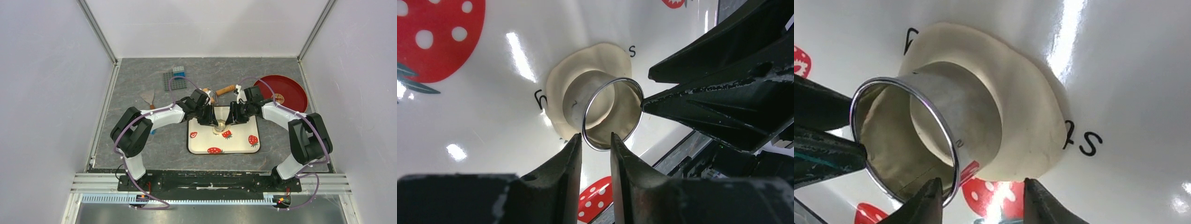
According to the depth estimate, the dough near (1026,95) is 16.2 centimeters from the camera.
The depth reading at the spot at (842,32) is 22.2 centimeters.
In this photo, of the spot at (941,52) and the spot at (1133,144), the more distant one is the spot at (941,52).
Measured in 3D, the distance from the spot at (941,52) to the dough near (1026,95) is 4.6 centimeters.
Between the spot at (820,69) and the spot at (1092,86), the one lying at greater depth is the spot at (820,69).
